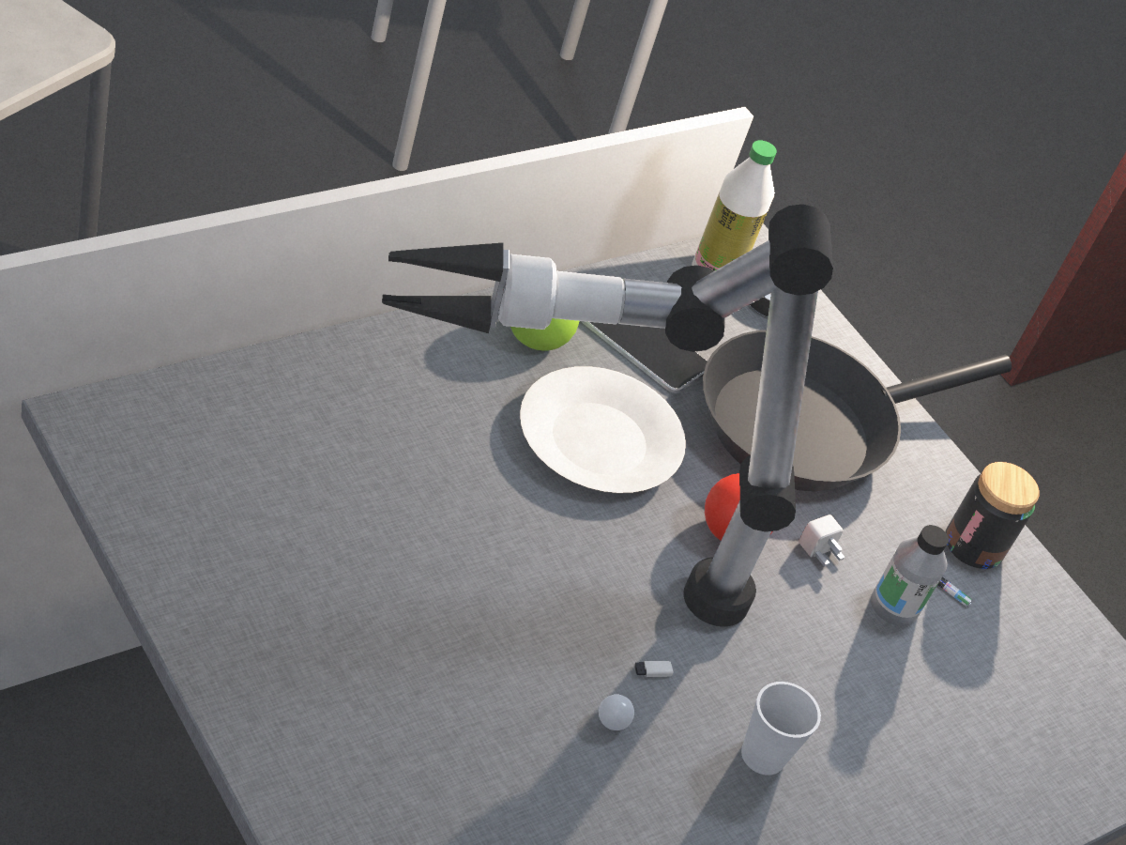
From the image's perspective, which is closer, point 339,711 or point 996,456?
point 339,711

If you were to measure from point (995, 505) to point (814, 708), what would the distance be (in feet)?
1.215

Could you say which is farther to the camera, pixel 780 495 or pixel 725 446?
pixel 725 446

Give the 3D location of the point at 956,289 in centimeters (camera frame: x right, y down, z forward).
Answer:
(73.8, -24.9, 361.0)

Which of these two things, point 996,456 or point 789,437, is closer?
point 789,437

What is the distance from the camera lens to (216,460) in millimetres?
2017

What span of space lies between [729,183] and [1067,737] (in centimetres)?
75.7

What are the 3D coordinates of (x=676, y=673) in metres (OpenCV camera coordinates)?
(0.116, 0.257, 1.968)

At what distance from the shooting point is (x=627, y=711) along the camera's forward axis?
188.1 centimetres

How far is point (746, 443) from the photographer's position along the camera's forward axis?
87.34 inches

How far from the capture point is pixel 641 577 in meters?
2.046

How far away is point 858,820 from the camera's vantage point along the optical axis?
189.7 centimetres

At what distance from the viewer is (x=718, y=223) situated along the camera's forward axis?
92.34 inches

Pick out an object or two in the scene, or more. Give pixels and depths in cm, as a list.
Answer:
- phone (653, 354): 227.9 cm
- battery (954, 591): 212.8 cm

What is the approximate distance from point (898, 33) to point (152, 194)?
1.756 metres

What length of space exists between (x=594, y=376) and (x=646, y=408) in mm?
70

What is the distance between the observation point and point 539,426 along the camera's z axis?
2.147 metres

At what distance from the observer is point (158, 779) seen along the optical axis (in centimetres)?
250.1
